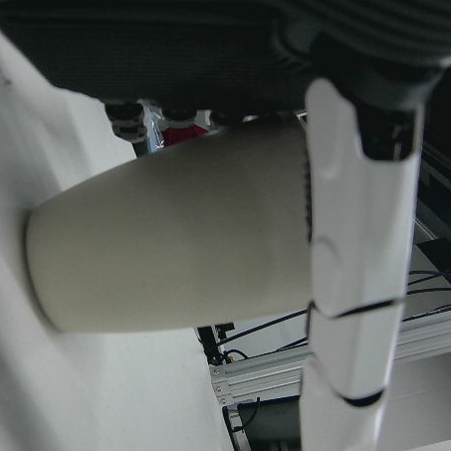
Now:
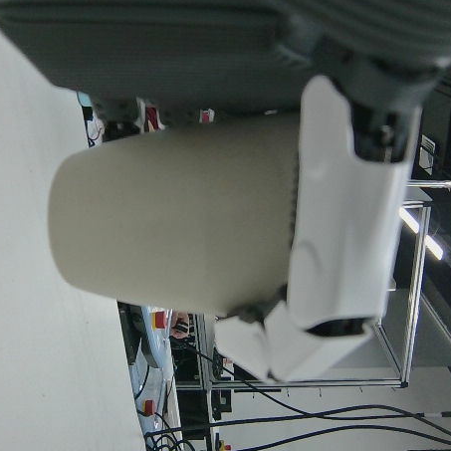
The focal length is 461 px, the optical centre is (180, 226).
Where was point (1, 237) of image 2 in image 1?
[90, 161]
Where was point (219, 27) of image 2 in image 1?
on the gripper
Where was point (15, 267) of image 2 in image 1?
hidden
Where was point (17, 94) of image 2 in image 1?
hidden
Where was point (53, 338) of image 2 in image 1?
hidden
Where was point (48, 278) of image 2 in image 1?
hidden
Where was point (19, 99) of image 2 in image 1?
hidden
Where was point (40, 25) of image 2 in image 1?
on the gripper
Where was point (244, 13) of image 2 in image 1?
on the gripper
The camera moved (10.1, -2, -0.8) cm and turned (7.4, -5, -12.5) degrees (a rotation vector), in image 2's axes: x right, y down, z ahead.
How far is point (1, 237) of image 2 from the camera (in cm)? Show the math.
Same point in image 1: (90, 161)
Lens distortion: small
With the camera's turn undone = (90, 161) rotated by (-7.4, 5, 12.5) degrees = (141, 208)
Parallax in x = 141 - 1 = 140 px
Pixels from centre = 141 - 180 = -39 px
Depth = (focal length · move right - pixels from centre · move ahead) / parallax = (461 · 10.1 - (-39) · (-0.8)) / 140 = (4656.1 - 31.2) / 140 = 4624.9 / 140 = 33.0 cm
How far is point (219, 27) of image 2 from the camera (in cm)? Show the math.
Same point in image 1: it moves with the camera, so can't triangulate
Depth ≈ 7.2 cm
